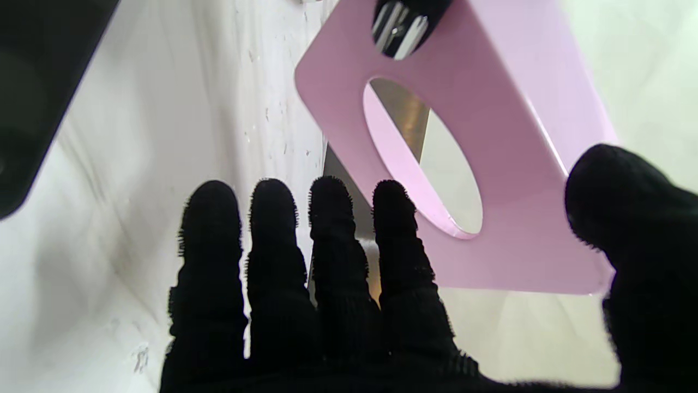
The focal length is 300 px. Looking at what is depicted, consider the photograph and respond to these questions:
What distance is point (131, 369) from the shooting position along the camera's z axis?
0.620 feet

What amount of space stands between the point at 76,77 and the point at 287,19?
0.268 metres

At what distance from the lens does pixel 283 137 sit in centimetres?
37.4

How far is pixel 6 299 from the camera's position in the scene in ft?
0.394

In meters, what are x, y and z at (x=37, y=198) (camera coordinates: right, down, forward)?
(-0.133, 0.001, 0.126)

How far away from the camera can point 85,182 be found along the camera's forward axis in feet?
0.476

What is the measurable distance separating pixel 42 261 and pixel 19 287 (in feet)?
0.042

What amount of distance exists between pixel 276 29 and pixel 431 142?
34.2 cm

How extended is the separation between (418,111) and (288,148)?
283 millimetres

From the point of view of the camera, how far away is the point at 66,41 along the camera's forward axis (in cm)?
11.0

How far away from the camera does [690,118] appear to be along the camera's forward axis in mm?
468

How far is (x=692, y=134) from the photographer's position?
1.533 feet

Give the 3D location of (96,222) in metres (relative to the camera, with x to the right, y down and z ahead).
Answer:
(-0.131, 0.013, 0.154)

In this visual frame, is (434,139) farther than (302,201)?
Yes

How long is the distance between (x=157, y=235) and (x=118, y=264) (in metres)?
0.030

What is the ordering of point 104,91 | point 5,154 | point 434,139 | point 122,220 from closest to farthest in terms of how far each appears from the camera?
point 5,154 < point 104,91 < point 122,220 < point 434,139

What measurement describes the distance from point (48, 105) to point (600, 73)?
2.249ft

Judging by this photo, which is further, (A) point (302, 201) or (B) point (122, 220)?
(A) point (302, 201)

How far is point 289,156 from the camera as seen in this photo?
1.330ft

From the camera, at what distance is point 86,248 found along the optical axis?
15.0 centimetres

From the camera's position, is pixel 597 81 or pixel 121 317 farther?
pixel 597 81

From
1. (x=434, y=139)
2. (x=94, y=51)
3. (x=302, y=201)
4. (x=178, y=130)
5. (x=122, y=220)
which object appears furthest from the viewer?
(x=434, y=139)

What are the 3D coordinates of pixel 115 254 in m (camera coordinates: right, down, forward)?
(-0.131, 0.032, 0.167)
